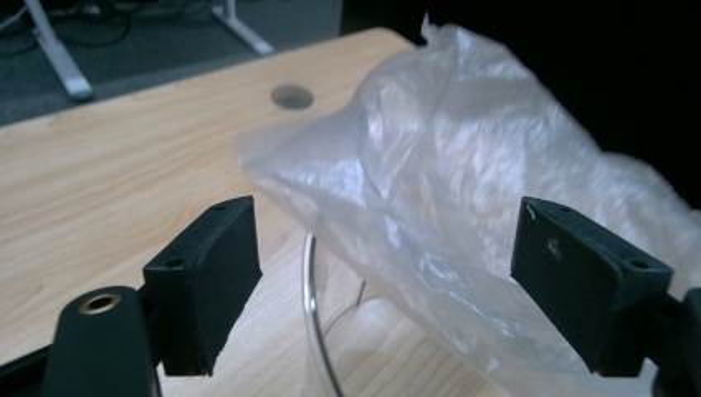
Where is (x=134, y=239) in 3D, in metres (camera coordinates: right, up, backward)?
(-0.164, -0.030, -0.270)

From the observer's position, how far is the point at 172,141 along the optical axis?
1.118ft

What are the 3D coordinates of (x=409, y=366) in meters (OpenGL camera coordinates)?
(0.040, -0.115, -0.247)

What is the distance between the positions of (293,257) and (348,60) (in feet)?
1.063

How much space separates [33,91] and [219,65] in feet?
2.137

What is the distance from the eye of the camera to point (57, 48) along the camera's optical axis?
136.9cm

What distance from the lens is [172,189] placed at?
30.5 cm

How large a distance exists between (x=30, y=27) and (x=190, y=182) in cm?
173.6

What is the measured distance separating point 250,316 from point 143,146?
19.7 cm

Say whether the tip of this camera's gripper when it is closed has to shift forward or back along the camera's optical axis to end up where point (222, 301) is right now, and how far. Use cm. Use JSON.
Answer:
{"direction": "back", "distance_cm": 3.5}

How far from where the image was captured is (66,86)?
1.247m

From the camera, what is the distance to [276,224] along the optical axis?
11.92 inches

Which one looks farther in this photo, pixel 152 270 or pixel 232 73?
pixel 232 73

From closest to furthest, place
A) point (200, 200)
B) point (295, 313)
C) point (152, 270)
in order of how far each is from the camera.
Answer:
point (152, 270)
point (295, 313)
point (200, 200)

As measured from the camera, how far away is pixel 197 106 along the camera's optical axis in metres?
0.380

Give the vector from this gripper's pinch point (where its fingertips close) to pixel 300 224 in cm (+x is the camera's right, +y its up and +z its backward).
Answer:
(-5.2, -1.3, -18.4)

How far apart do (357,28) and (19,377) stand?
4.671ft

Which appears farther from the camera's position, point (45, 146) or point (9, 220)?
point (45, 146)

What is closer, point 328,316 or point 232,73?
point 328,316

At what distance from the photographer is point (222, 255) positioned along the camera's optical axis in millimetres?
77

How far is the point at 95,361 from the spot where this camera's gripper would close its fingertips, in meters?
0.079

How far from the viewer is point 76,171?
300mm

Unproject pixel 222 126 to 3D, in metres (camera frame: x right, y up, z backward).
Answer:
(-0.132, 0.074, -0.367)

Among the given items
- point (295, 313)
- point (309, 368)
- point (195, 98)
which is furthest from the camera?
point (195, 98)

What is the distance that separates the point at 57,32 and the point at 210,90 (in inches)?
64.39

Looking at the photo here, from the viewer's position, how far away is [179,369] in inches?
2.79

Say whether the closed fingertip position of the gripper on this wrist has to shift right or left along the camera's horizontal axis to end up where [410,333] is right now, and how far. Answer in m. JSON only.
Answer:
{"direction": "right", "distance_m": 0.034}
